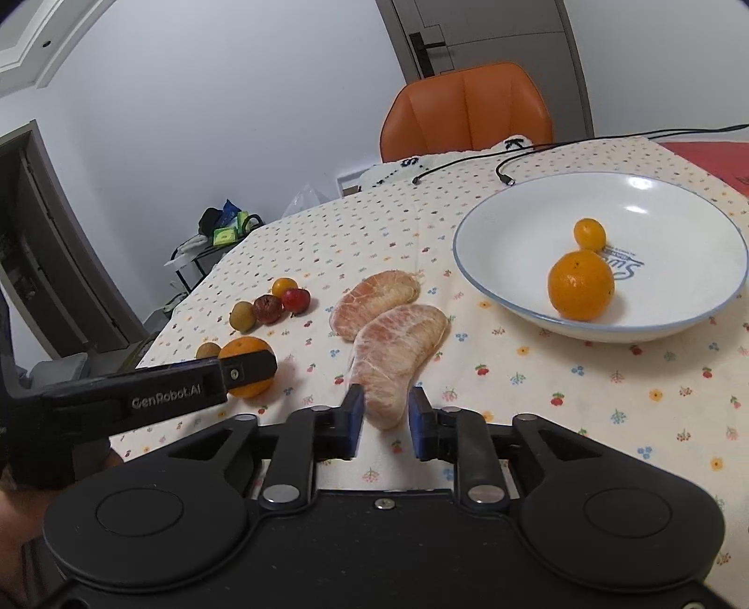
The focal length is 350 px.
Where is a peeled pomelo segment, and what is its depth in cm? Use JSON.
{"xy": [383, 290], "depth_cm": 25.4}
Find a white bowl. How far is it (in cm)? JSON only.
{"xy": [674, 254], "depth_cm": 18.4}
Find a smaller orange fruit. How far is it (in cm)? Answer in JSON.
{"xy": [589, 233], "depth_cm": 21.5}
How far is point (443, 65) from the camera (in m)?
1.34
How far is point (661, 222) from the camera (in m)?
0.20
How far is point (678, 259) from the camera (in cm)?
18.0
